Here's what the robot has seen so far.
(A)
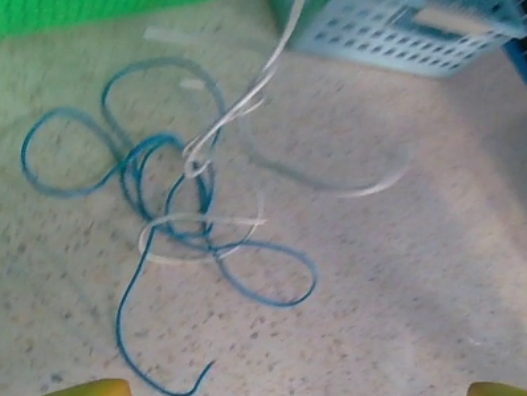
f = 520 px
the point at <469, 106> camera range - 19.3 in
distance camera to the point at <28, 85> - 10.5 in
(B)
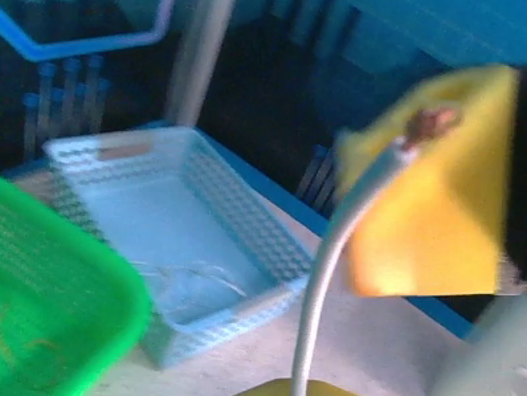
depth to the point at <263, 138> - 33.8 in
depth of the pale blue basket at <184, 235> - 26.8 in
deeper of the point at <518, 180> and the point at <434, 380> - the point at <434, 380>
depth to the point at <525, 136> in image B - 4.9 in
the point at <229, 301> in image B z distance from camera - 24.3 in
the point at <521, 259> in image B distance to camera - 5.4 in
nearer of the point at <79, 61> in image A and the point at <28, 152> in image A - the point at <28, 152> in image A
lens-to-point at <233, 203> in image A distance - 11.7 in
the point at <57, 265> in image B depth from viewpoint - 19.7 in
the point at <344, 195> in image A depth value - 13.7 in
